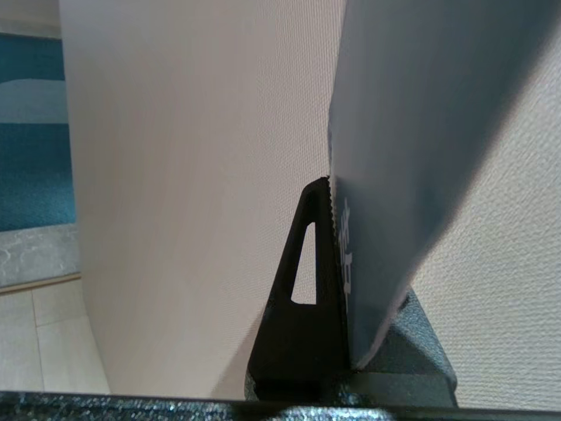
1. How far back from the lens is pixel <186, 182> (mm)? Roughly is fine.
309 mm
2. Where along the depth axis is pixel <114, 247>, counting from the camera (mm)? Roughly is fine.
582 mm
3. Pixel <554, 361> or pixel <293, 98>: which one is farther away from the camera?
Pixel <293, 98>
